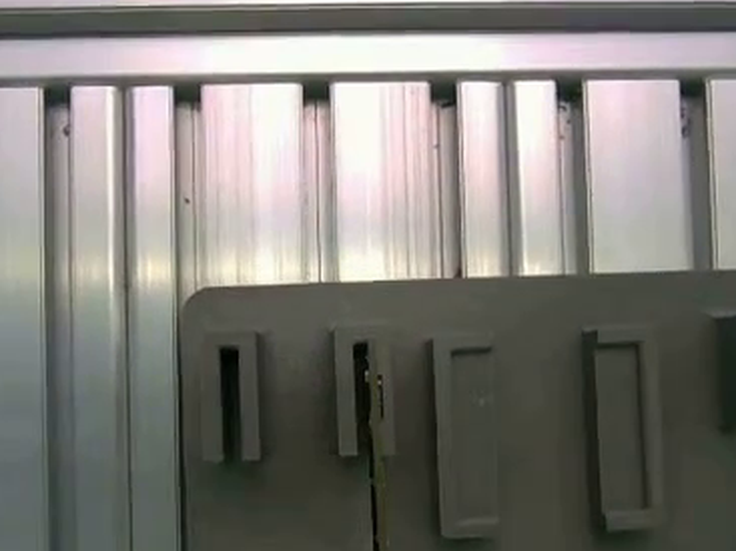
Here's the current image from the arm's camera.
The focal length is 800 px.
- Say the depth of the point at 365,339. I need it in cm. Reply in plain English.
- The z-distance from the camera to the point at 365,339 is 22.2 cm.
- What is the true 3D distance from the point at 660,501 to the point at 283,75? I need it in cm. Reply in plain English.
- The Euclidean distance from the point at 660,501 to the point at 283,75 measures 17.1 cm.
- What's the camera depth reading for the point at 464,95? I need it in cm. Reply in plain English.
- The z-distance from the camera to the point at 464,95 is 25.6 cm.
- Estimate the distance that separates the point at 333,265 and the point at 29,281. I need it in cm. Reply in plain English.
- The point at 29,281 lies at a distance from the point at 333,265 of about 9.4 cm.
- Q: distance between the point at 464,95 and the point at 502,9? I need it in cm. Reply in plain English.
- From the point at 464,95 to the point at 502,9 it is 3.0 cm.
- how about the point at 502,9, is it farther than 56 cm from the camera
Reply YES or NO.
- NO
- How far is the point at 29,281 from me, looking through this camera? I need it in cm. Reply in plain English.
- The depth of the point at 29,281 is 24.0 cm.
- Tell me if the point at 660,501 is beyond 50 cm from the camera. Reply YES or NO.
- NO
